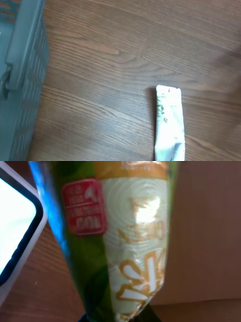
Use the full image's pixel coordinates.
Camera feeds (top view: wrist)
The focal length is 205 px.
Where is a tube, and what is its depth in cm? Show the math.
Location: (170, 137)
Endpoints: (154, 139), (185, 139)
Size in pixels = 185 - 154 = 31 px
Actual size ≈ 6.0 cm
Depth = focal length · actual size / size in pixels = 205 · 6.0 / 31 = 39.7 cm
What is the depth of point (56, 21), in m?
0.432
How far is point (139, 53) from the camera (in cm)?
44.2
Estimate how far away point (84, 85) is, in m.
0.432
